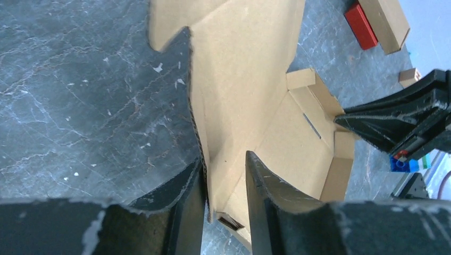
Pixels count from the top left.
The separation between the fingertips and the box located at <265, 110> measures 13 cm.
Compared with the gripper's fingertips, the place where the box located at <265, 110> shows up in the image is higher.
